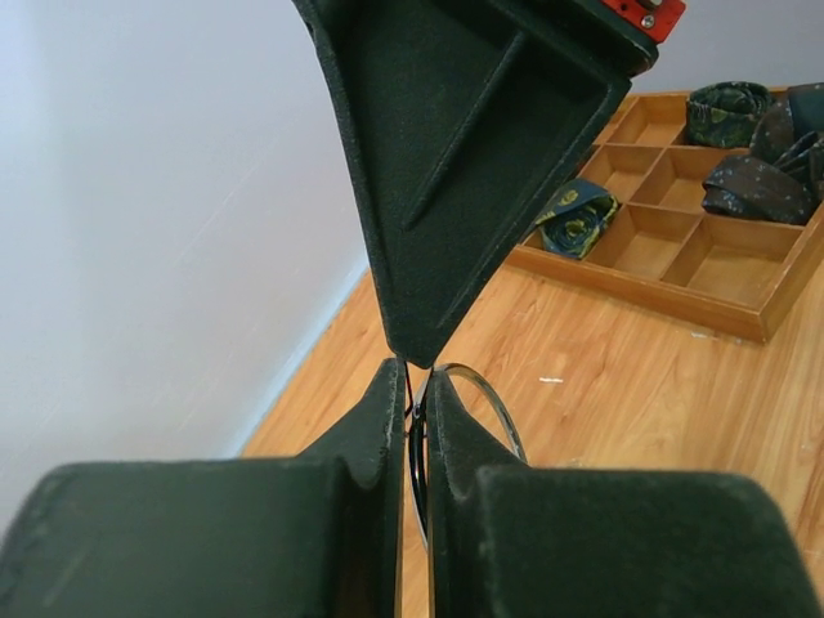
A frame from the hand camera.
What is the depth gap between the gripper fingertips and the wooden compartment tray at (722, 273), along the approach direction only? 25.9 cm more.
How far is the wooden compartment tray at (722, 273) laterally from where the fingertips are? 28.3 cm right, approximately.
